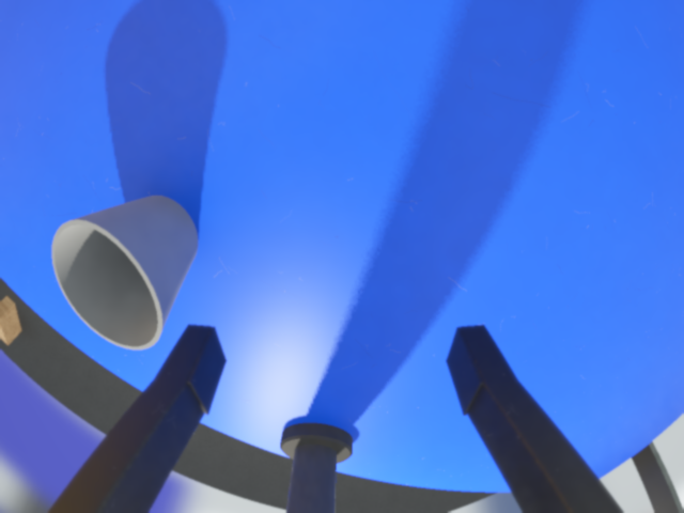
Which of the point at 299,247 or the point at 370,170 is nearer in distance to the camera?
the point at 370,170

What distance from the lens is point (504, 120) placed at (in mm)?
156

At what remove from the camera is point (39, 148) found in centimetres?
16.1

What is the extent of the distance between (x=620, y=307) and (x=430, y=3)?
334 mm

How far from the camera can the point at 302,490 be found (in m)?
0.247

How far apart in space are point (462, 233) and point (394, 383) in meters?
0.159

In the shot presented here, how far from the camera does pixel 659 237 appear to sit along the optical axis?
0.183 meters

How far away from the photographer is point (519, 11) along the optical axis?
119 mm

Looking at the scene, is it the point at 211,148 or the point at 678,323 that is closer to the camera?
the point at 211,148

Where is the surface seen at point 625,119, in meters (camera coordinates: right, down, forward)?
(0.217, -0.105, 0.140)

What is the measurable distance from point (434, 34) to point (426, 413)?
0.344m

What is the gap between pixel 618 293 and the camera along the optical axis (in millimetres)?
216

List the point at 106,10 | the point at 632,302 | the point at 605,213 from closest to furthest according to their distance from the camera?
the point at 106,10
the point at 605,213
the point at 632,302

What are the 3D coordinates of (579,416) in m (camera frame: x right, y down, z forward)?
(0.383, 0.257, 0.332)

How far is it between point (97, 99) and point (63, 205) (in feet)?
0.356

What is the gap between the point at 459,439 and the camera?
33.4cm

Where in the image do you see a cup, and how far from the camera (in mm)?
(112, 275), 176 mm

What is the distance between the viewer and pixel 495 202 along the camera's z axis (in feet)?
0.597
